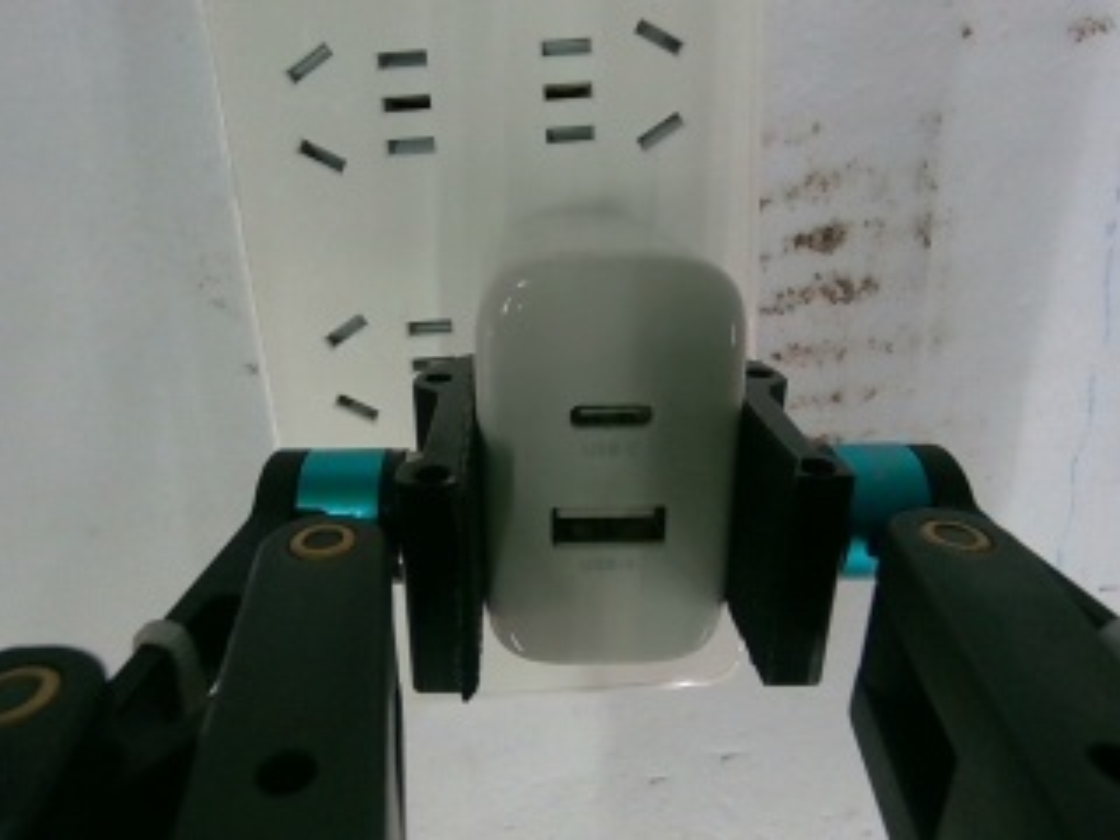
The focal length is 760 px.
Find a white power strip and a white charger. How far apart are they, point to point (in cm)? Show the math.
White power strip: at (477, 159), depth ≈ 12.1 cm
White charger: at (610, 467), depth ≈ 9.2 cm
Difference across the image ≈ 5.0 cm
Depth difference = 12.1 - 9.2 = 2.9 cm
Total distance = √(difference across the image² + depth difference²) = √(5.0² + 2.9²) = 5.8 cm
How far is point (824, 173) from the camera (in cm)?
14.9
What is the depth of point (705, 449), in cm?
9.2
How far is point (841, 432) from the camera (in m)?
0.166
